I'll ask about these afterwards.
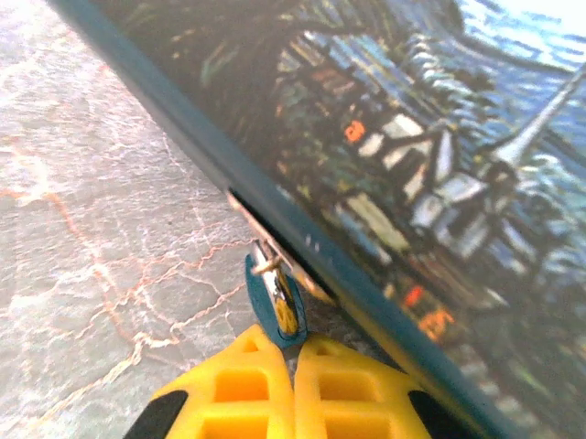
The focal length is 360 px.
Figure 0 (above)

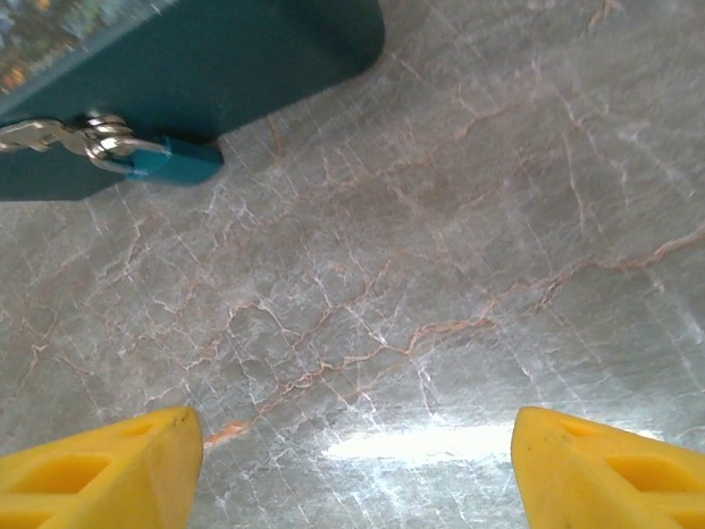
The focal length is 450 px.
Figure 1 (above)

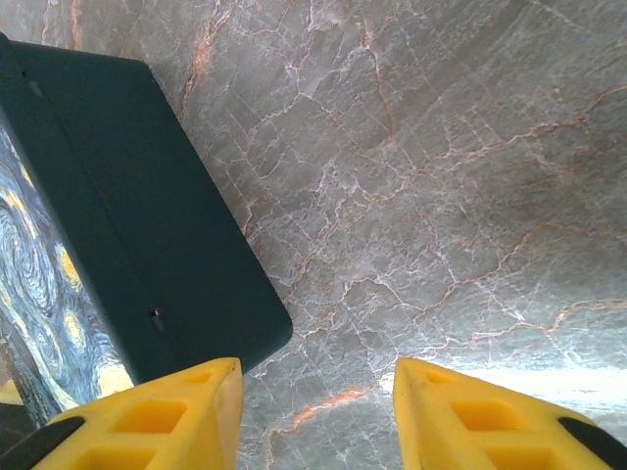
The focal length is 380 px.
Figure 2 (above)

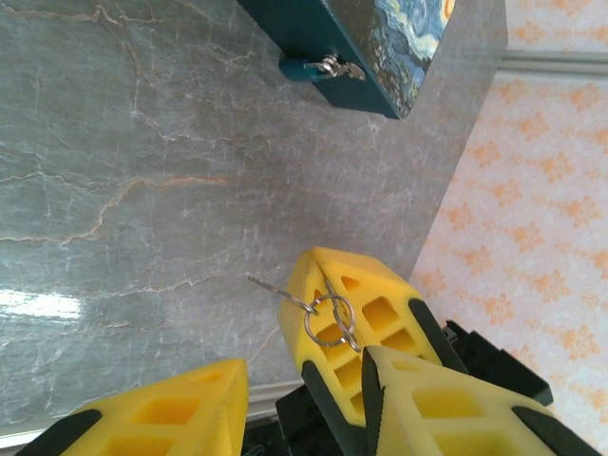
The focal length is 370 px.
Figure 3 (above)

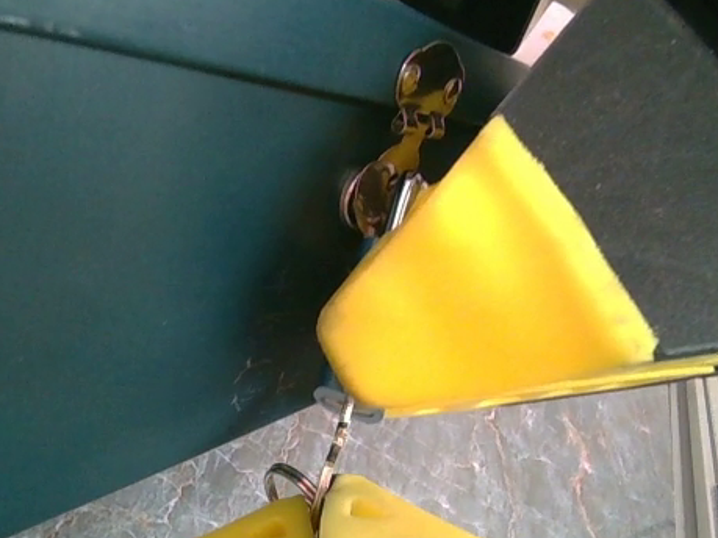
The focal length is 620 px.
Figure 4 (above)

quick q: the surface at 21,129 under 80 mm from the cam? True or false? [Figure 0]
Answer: false
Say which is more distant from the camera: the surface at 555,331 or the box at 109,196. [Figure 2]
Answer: the box at 109,196
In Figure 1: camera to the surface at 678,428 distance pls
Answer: 121 mm
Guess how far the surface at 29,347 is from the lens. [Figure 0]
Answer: 116 mm
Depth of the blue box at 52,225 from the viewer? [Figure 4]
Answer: 58 mm
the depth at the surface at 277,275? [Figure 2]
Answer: 179 mm
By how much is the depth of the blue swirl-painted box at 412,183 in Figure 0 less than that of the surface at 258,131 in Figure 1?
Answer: 112 mm
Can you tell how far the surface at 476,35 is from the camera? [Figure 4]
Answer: 156 mm
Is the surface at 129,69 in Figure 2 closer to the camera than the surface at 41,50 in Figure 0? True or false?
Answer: false
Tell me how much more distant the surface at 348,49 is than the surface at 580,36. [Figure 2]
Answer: 36 mm
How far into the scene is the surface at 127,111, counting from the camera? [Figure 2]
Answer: 170 mm
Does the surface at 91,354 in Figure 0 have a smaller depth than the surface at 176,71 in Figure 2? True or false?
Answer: true
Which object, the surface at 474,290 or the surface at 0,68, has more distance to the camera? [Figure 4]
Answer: the surface at 474,290
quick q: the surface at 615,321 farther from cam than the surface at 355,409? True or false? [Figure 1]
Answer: false
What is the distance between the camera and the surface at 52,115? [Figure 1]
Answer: 111 mm
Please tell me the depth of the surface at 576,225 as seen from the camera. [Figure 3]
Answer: 646 mm
